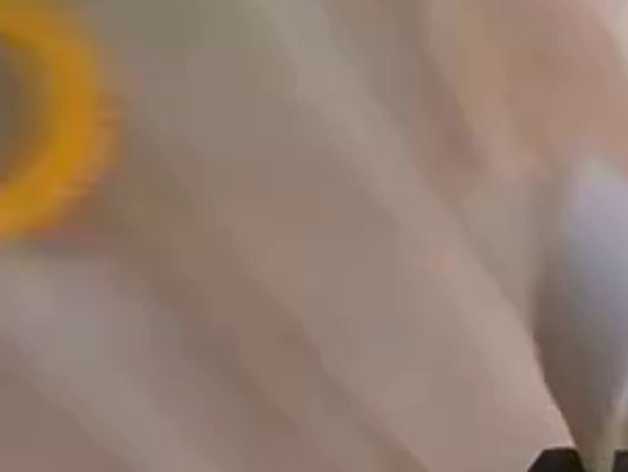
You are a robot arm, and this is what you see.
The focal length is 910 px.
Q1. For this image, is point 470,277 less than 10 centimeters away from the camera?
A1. no

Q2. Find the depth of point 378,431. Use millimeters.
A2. 247 millimeters

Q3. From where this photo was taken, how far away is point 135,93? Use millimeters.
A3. 214 millimeters

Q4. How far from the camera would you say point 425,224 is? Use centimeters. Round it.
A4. 24 centimeters

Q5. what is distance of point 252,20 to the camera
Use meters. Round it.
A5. 0.22 meters

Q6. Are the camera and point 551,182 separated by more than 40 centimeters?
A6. no

